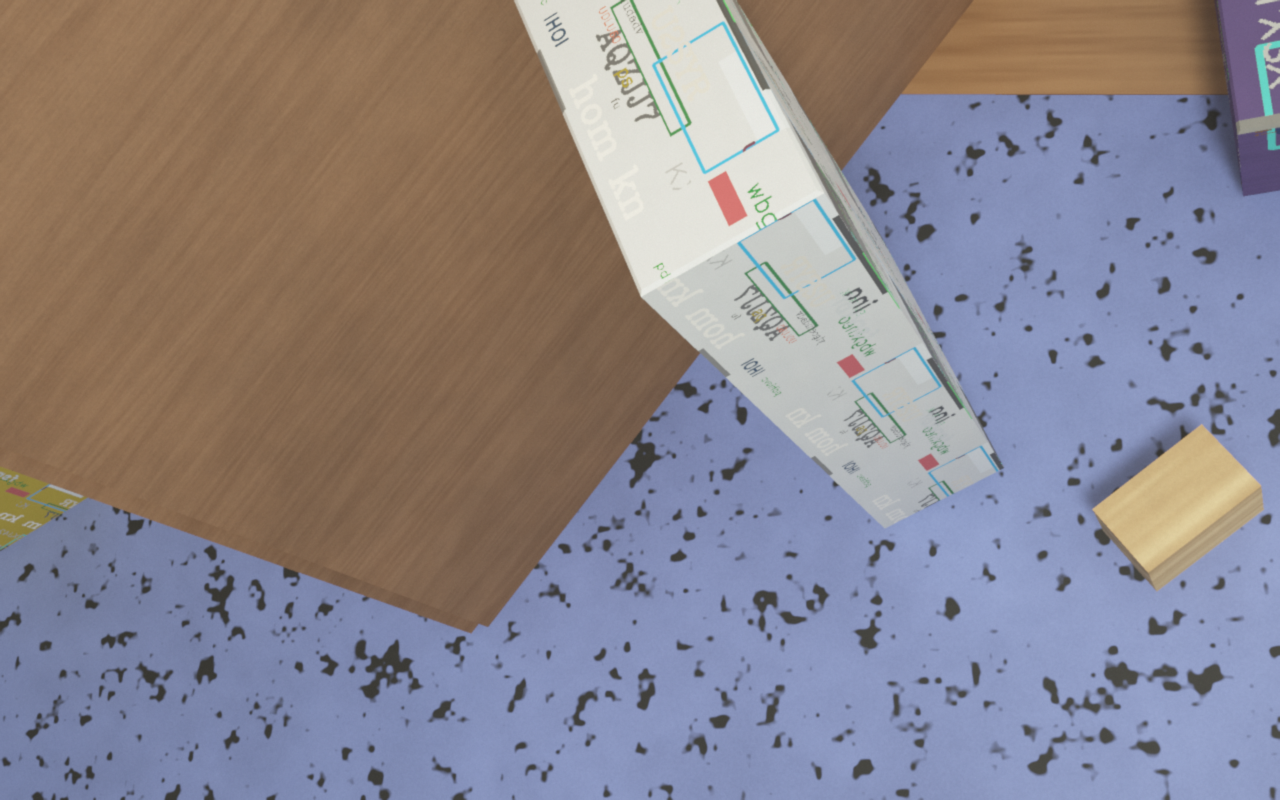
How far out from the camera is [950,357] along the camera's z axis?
0.45 m

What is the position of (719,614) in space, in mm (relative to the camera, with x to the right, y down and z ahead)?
(24, 65, 451)

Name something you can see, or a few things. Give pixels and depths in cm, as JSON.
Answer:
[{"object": "block", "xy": [1180, 507], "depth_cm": 38.4}]

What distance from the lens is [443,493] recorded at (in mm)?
421

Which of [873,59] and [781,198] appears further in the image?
[873,59]

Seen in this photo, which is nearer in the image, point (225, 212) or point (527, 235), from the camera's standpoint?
point (225, 212)

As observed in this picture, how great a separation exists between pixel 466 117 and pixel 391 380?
0.07 metres

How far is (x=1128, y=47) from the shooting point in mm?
456

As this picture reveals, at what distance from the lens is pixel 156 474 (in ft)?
1.10

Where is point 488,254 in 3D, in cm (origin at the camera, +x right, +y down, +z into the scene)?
(-3.8, -3.7, 37.7)

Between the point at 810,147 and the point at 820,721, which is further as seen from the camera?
the point at 820,721

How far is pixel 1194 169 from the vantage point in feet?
1.43

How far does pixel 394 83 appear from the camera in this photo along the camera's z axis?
1.060ft

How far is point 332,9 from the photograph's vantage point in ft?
0.98

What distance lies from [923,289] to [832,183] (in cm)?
14.1

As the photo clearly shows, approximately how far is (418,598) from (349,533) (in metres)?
0.05

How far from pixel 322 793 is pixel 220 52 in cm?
28.0

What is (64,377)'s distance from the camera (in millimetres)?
303
